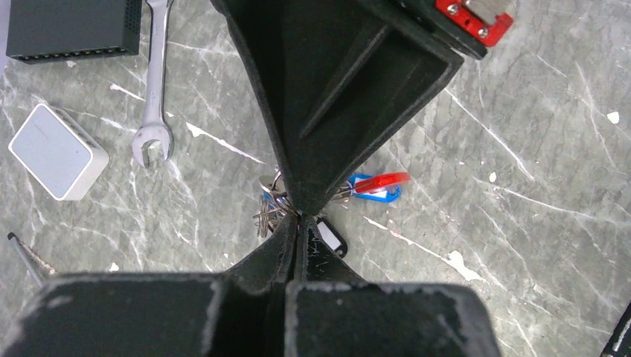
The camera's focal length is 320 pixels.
[INFO] direct distance the surface at (x=546, y=305)–the black box at (x=70, y=25) (cm): 55.6
[INFO] the silver wrench at (x=152, y=82) distance from viewpoint (cm): 35.6
[INFO] spatial distance the white box at (x=56, y=152) to the silver wrench at (x=152, y=82) (cm): 13.4
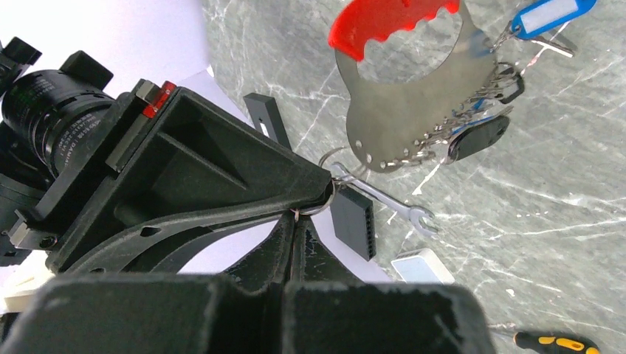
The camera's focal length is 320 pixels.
[INFO] direct distance the black box at (x=353, y=226)–the white box at (x=421, y=265) (cm): 15.6
[INFO] the silver wrench at (x=399, y=207) distance from viewpoint (cm): 50.7
[INFO] spatial distance the blue-headed key at (x=553, y=17) to the red curved clip at (x=384, y=23) (cm): 14.8
